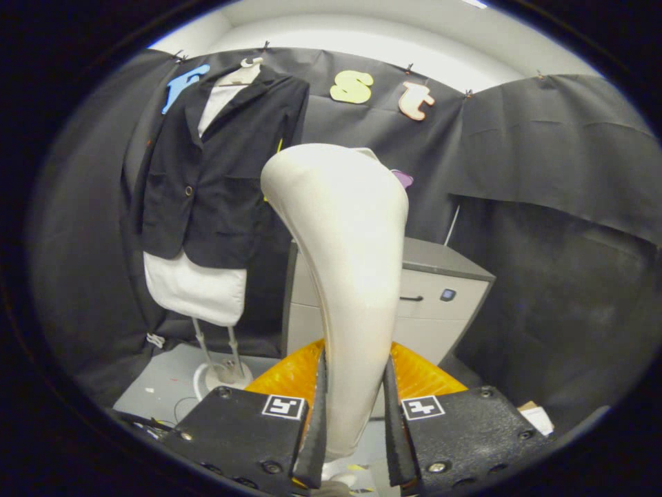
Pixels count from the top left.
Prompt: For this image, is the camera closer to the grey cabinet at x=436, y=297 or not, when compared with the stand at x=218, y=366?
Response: yes

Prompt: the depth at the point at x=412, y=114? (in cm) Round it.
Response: I'd say 86 centimeters.

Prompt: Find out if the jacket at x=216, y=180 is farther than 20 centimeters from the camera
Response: yes

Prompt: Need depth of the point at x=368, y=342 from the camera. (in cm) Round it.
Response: 10 centimeters from the camera.

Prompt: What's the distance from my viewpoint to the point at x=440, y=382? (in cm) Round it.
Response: Close to 8 centimeters.

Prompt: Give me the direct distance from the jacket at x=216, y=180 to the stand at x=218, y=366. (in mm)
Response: Approximately 888 millimeters.

